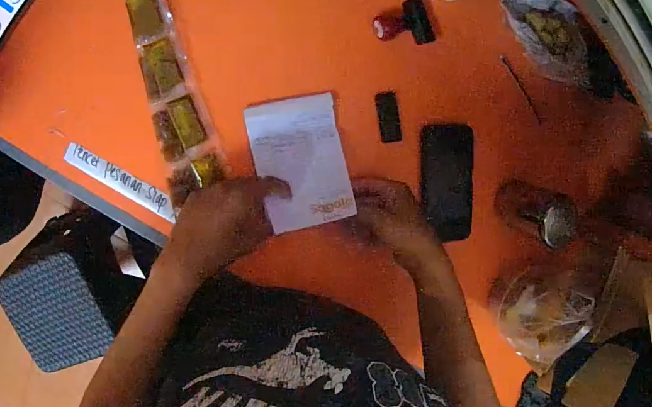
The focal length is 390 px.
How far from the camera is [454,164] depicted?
1.712 ft

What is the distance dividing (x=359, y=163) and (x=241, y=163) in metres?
0.148

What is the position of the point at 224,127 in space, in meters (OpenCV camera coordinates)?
(-0.121, -0.094, 0.452)

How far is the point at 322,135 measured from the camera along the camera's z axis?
18.32 inches

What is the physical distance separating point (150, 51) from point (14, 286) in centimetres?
69.2

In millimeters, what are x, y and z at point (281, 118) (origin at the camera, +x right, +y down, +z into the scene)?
(-52, -104, 459)

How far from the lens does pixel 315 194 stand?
1.530 feet

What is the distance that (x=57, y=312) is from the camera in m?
0.717

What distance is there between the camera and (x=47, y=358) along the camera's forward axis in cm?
72.2

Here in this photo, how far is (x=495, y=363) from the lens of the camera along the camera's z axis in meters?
0.642

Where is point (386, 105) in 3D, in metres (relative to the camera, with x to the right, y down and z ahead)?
(0.078, -0.128, 0.487)

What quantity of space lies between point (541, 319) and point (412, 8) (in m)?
0.478

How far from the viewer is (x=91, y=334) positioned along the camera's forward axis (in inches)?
29.27

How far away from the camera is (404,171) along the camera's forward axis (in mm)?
510

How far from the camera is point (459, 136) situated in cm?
51.6

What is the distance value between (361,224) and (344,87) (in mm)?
173

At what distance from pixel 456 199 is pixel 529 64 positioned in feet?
0.794
